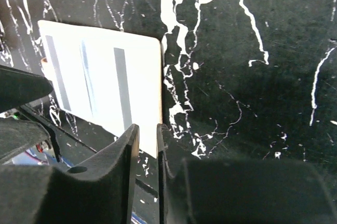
<question>Is the fingertip distance to the holder at x=94, y=79 shorter than 0.14 m?
(1) Yes
(2) No</question>
<answer>(1) Yes</answer>
